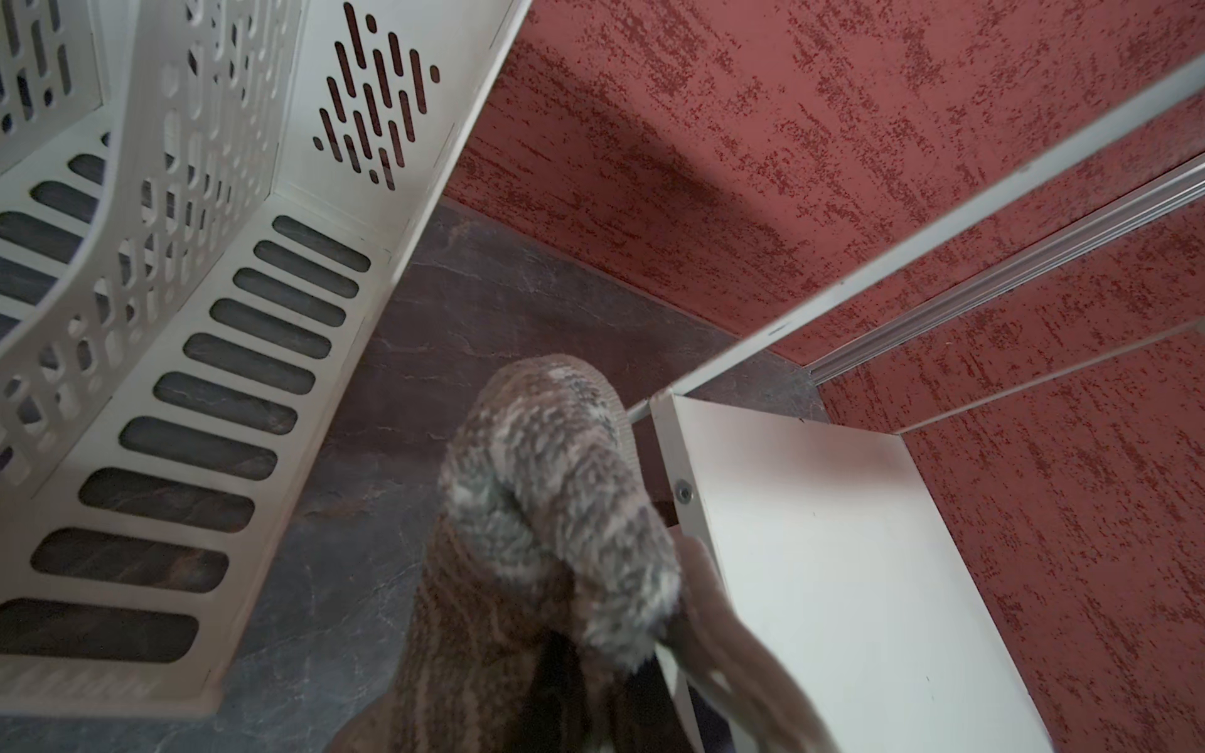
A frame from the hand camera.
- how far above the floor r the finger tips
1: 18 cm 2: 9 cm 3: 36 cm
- 1
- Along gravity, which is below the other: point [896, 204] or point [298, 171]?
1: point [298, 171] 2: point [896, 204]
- 1
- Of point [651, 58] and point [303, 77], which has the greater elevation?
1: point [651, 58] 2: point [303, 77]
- 1
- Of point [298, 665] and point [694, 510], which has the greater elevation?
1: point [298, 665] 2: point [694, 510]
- 2
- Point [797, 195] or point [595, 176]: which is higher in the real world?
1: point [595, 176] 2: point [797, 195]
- 2
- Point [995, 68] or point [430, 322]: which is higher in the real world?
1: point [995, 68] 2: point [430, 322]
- 1
